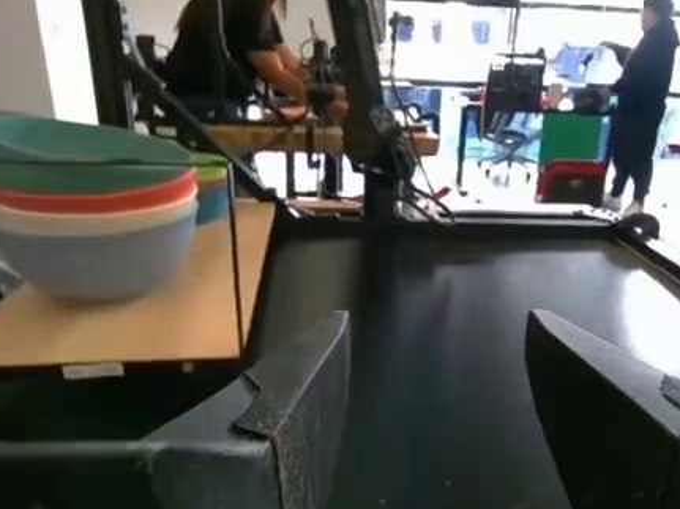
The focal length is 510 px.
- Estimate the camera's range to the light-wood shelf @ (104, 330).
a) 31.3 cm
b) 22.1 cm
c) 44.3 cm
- c)
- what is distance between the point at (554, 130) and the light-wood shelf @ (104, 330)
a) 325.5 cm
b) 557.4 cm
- a)
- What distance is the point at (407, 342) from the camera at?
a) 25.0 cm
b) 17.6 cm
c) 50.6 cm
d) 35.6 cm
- c)
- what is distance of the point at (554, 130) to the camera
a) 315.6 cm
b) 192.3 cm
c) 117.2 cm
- a)
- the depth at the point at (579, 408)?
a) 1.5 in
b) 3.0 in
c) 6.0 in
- b)
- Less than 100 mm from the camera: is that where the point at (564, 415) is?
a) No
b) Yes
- b)
